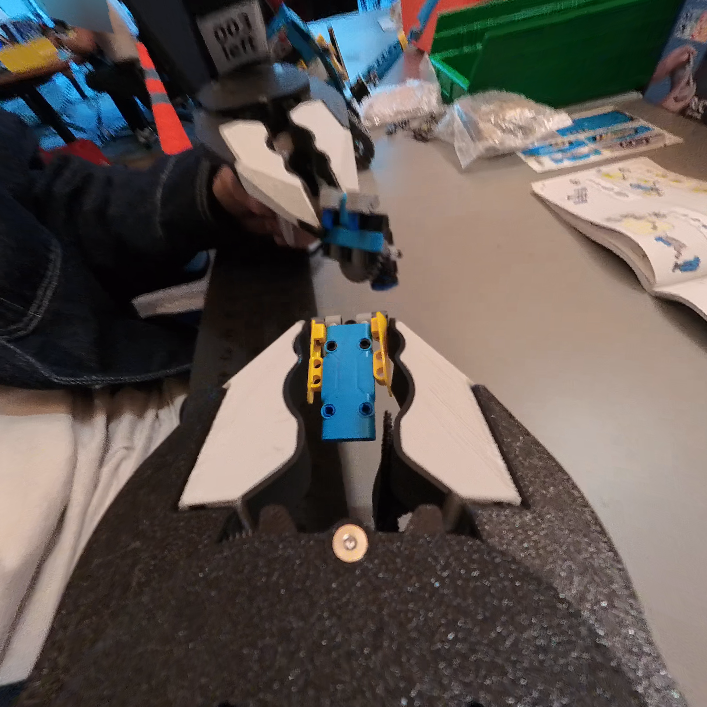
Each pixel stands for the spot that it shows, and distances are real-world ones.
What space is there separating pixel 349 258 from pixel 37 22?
13.647 feet

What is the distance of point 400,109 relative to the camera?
504 millimetres

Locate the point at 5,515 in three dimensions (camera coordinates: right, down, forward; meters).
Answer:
(-0.206, 0.096, 0.175)

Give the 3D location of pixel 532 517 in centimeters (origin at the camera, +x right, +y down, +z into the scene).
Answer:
(3.6, 3.3, 5.9)

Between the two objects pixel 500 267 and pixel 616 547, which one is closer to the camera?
pixel 616 547

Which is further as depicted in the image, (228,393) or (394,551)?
(228,393)

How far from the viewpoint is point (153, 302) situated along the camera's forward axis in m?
0.377

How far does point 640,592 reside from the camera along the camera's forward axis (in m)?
0.138

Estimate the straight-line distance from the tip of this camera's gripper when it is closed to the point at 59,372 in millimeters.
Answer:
211

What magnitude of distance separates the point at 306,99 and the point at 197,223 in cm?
16.5

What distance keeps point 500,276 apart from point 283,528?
0.277 meters

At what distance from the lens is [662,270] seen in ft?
0.739

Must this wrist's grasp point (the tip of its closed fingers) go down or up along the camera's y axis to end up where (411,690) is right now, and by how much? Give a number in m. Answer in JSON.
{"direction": "down", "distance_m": 0.057}

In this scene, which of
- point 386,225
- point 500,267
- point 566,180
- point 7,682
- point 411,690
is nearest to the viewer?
point 411,690

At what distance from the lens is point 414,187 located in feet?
1.251

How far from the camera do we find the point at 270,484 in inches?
2.58

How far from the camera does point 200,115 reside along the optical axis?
0.609 ft

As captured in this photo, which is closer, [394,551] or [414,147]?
[394,551]

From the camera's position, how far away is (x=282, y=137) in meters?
0.202

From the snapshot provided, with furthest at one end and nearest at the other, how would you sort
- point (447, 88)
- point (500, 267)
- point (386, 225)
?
point (447, 88) > point (500, 267) > point (386, 225)

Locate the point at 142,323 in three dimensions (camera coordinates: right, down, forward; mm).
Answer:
(-247, -36, 347)

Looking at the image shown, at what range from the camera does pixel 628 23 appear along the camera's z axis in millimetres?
377

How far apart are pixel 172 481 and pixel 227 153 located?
17.1 centimetres

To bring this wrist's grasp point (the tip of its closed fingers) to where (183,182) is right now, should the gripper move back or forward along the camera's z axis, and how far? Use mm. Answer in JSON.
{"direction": "forward", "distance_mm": 129}

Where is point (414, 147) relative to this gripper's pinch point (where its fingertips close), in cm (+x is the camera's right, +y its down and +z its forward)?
(9.3, -29.8, 29.7)

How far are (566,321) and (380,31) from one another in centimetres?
131.3

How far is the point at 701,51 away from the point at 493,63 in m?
0.225
